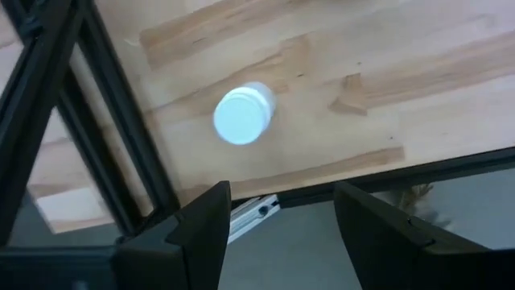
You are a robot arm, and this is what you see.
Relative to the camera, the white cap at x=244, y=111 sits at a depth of 0.175 m.
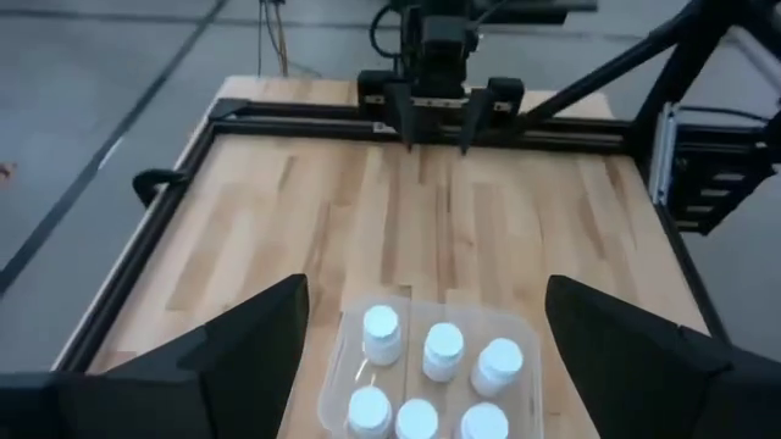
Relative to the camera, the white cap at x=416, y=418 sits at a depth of 0.384 m.
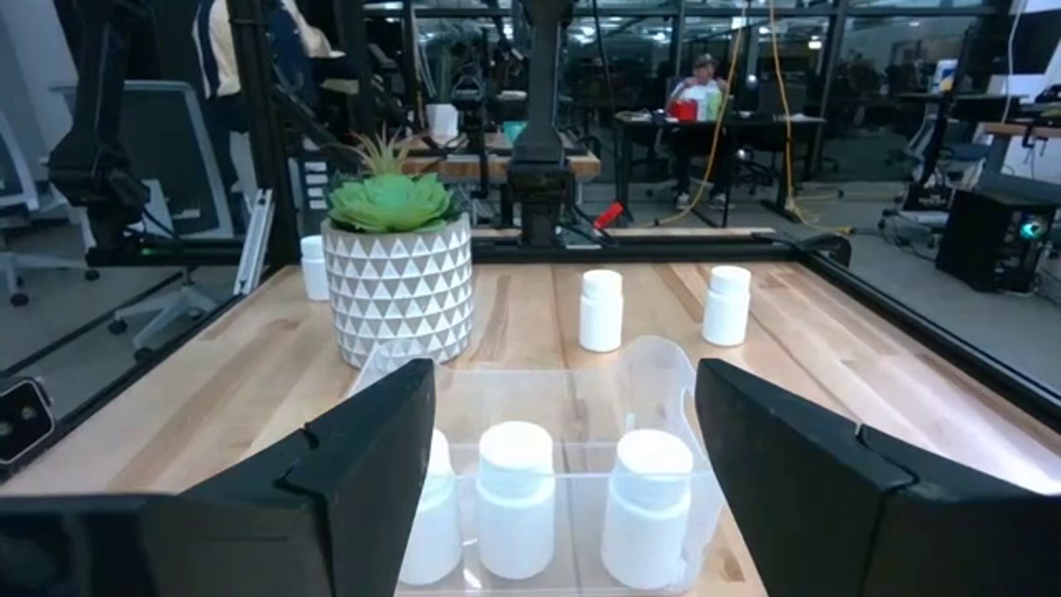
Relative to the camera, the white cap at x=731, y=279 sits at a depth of 0.503 m.
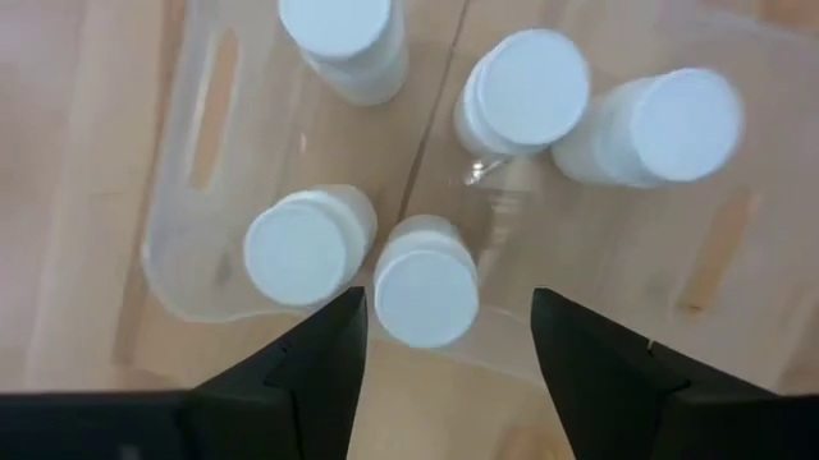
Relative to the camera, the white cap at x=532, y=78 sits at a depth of 0.143 m.
